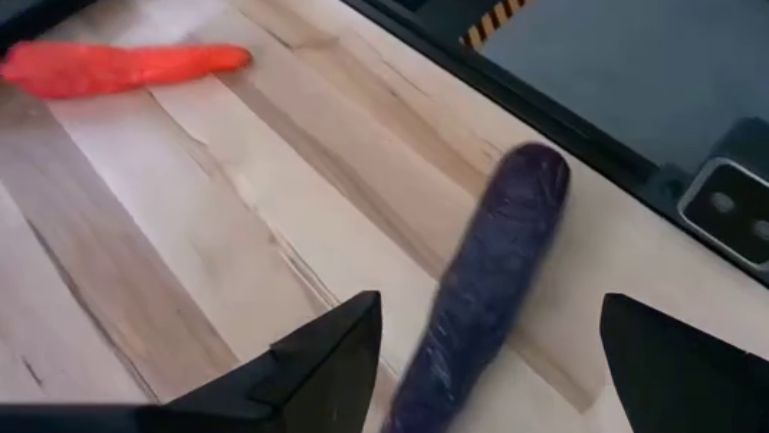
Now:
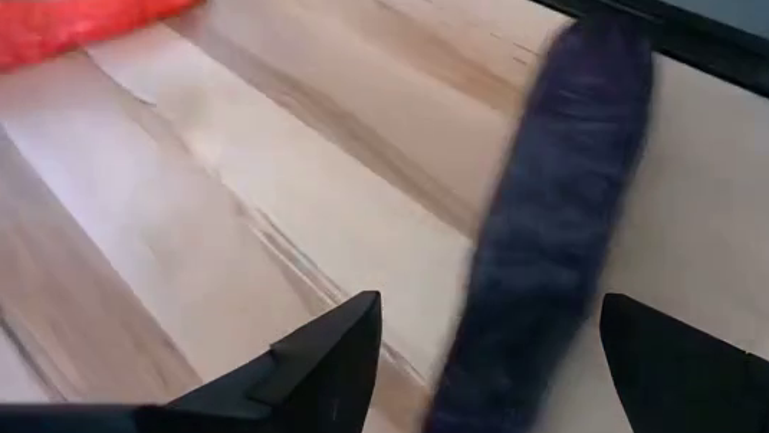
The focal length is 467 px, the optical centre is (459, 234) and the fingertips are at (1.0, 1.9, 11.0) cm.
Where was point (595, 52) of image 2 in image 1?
[528, 173]
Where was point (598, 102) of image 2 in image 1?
[526, 208]
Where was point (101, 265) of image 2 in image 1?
[161, 267]
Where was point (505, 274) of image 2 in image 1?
[455, 313]
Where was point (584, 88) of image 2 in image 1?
[518, 197]
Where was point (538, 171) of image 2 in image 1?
[482, 248]
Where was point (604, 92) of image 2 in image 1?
[530, 201]
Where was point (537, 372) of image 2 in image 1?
[466, 386]
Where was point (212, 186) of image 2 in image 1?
[251, 219]
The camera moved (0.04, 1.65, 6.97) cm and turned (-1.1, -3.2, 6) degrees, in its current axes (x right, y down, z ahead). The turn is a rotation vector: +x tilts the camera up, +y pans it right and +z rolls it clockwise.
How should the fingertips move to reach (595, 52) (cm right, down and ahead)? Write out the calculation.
In image 1: (528, 173)
Lens distortion: small
Corrected for the turn = (528, 173) rotated by (1.1, 3.2, -6) degrees = (548, 155)
Disparity in y = 155 − 52 = 103 px
Pixels from centre = 155 − 234 = -79 px
Depth = (focal length × move down − pixels from centre × move ahead) / disparity = (467 × 1.65 − (-79) × 6.97) / 103 = (770.55 − (-550.63)) / 103 = 1321.18 / 103 = 12.8 cm
Right of the camera = (x − centre x) × depth / focal length = (595 − 459) × 12.8 / 467 = 3.7 cm
Down from the camera = (y − centre y) × depth / focal length = (52 − 234) × 12.8 / 467 = -5.0 cm
Offset = (right, down, depth) − fingertips = (3.7, -5.0, 12.8) − (1.0, 1.9, 11.0) = (2.7, -6.9, 1.8) cm
Between the fingers? no
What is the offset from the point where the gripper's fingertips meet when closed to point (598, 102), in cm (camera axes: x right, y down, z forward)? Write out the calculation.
In image 1: (526, 208)
Lens distortion: small
Corrected for the turn = (526, 208) rotated by (1.1, 3.2, -6) degrees = (549, 190)
Disparity in y = 190 − 102 = 88 px
Pixels from centre = 190 − 234 = -44 px
Depth = (focal length × move down − pixels from centre × move ahead) / disparity = (467 × 1.65 − (-44) × 6.97) / 88 = (770.55 − (-306.68)) / 88 = 1077.23 / 88 = 12.2 cm
Right of the camera = (x − centre x) × depth / focal length = (598 − 459) × 12.2 / 467 = 3.6 cm
Down from the camera = (y − centre y) × depth / focal length = (102 − 234) × 12.2 / 467 = -3.4 cm
Offset = (right, down, depth) − fingertips = (3.6, -3.4, 12.2) − (1.0, 1.9, 11.0) = (2.6, -5.3, 1.2) cm
Between the fingers? no
